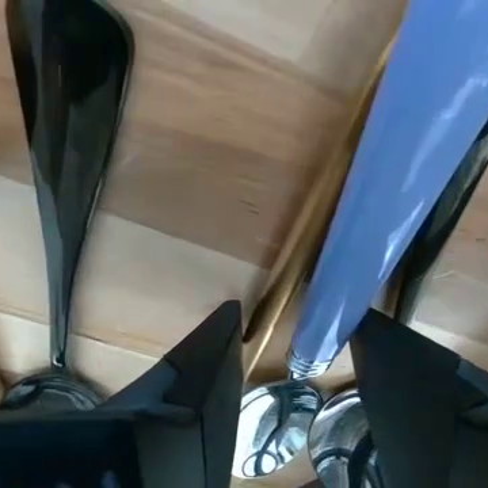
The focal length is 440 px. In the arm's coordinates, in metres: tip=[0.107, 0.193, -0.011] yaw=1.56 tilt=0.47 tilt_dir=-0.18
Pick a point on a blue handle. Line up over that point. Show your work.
Blue handle: pixel (465, 38)
Going straight down, the gripper lands at: (309, 317)
Error right in the picture ≈ 0.015 m
Error up in the picture ≈ 0.069 m
Picture right, in the arm's axes = (cos(yaw), sin(yaw)) = (cos(1.56), sin(1.56)) = (0.011, 1.000)
Picture up, in the arm's axes = (-sin(yaw), cos(yaw)) = (-1.000, 0.011)
Move = error right × picture right + error up × picture up = 0.015 × (0.011, 1.000) + 0.069 × (-1.000, 0.011) = (-0.069, 0.016) m
Target = tip + move = (0.107, 0.193) + (-0.069, 0.016) = (0.038, 0.209) m
Length of the move = √((-0.069)² + 0.016²) = 0.071 m
Lined up before moving (within 0.02 m)? 0.071 ≥ 0.02, so no
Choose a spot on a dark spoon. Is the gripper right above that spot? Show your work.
Dark spoon: pixel (71, 34)
Going straight down, the gripper lands at: (309, 317)
Error right in the picture ≈ -0.040 m
Error up in the picture ≈ 0.067 m
Picture right, in the arm's axes = (cos(yaw), sin(yaw)) = (cos(1.56), sin(1.56)) = (0.011, 1.000)
Picture up, in the arm's axes = (-sin(yaw), cos(yaw)) = (-1.000, 0.011)
Move = error right × picture right + error up × picture up = -0.040 × (0.011, 1.000) + 0.067 × (-1.000, 0.011) = (-0.067, -0.039) m
Target = tip + move = (0.107, 0.193) + (-0.067, -0.039) = (0.040, 0.154) m
Length of the move = √((-0.067)² + (-0.039)²) = 0.078 m
Lined up (within 0.02 m)? 0.078 ≥ 0.02, so no
